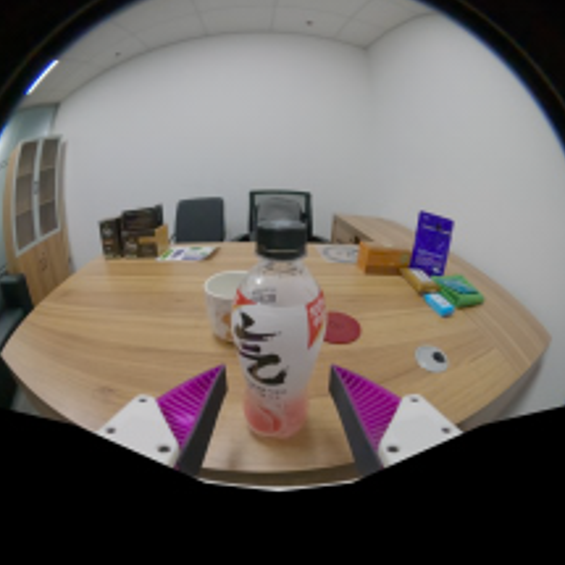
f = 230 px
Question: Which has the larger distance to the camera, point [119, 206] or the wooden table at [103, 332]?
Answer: Farther: point [119, 206]

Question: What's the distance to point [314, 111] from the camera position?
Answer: Its depth is about 1501 mm.

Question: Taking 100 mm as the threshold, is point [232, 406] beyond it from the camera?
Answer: yep

